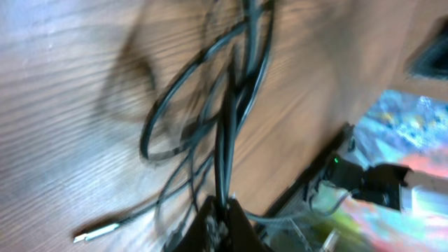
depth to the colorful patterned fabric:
901 mm.
